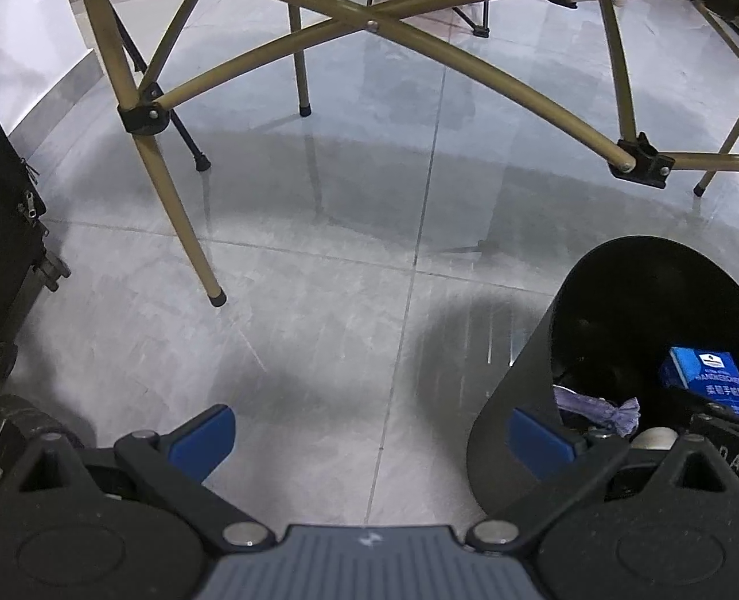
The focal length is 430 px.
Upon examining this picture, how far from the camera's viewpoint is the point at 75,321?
0.542m

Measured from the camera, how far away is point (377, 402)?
489mm

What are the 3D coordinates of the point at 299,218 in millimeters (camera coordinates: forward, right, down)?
(630, -106, -122)

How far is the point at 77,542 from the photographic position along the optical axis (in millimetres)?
47

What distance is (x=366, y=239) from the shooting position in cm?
60.9

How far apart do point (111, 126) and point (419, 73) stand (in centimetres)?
71.1

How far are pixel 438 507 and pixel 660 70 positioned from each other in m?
1.388

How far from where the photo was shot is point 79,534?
4.9 cm

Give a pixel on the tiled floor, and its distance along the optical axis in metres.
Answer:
(318, 294), 0.563 metres

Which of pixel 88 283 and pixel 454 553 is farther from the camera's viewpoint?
pixel 88 283

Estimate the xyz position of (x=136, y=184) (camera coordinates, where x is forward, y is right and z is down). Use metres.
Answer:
(0.685, -0.429, -0.212)

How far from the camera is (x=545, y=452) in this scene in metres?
0.106

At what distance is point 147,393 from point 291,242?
0.291 meters

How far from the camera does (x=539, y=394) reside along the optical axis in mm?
224

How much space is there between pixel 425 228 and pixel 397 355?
0.673 feet

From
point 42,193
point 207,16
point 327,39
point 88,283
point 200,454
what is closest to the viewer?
point 200,454

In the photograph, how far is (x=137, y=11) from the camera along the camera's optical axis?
123.7 centimetres

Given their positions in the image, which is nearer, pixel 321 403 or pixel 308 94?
pixel 321 403
